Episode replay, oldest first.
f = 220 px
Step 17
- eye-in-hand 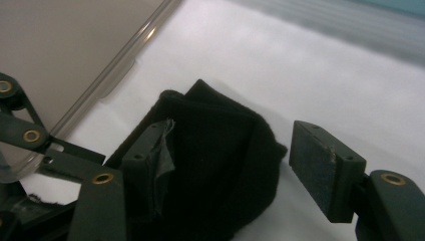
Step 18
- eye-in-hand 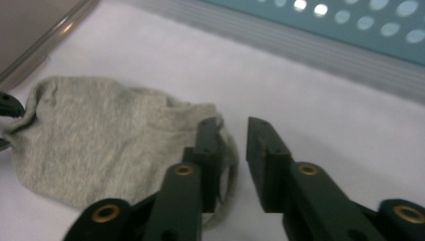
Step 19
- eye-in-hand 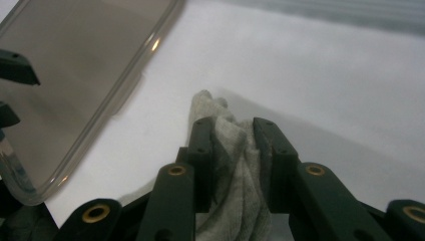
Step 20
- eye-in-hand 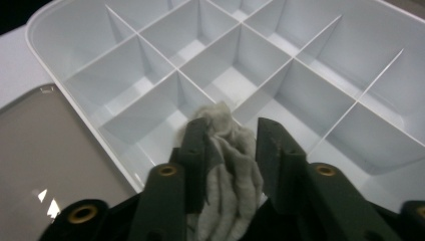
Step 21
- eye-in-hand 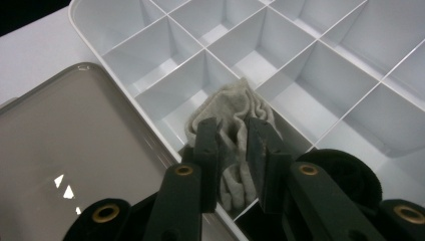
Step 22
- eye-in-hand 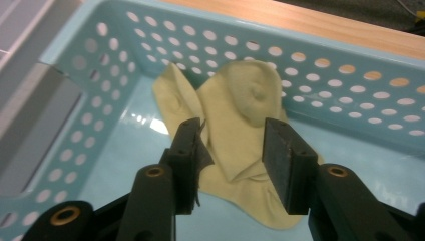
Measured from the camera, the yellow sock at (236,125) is 175 millimetres away.
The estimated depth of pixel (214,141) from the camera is 179 millimetres.
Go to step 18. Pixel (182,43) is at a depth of 185 millimetres.
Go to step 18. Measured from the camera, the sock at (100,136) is 130 millimetres away.
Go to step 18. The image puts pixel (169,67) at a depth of 175 millimetres.
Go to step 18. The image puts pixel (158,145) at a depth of 127 millimetres.
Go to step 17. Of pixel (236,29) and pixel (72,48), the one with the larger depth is pixel (72,48).
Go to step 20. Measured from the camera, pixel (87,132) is 225 millimetres away.
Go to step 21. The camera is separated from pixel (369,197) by 118 millimetres.
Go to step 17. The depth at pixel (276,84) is 141 millimetres.
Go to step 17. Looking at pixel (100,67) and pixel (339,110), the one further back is pixel (100,67).
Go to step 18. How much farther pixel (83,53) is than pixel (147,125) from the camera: 56 millimetres.
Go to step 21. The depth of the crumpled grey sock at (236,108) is 151 millimetres.
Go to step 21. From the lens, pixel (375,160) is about 199 millimetres away.
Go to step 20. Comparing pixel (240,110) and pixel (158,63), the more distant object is pixel (158,63).
